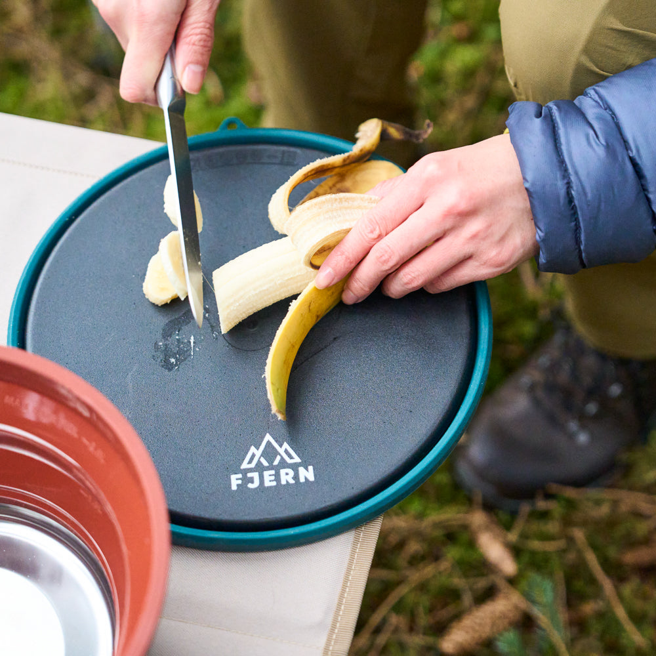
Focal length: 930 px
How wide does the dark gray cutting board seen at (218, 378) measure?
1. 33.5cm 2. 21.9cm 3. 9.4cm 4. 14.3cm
2. 21.9cm
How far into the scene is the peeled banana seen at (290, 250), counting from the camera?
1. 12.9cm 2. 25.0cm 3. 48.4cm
3. 48.4cm
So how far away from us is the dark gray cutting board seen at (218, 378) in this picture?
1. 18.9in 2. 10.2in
1. 18.9in
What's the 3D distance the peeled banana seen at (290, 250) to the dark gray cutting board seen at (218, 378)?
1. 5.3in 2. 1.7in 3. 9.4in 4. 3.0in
4. 3.0in
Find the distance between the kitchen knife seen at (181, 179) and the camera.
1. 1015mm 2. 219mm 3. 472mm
3. 472mm
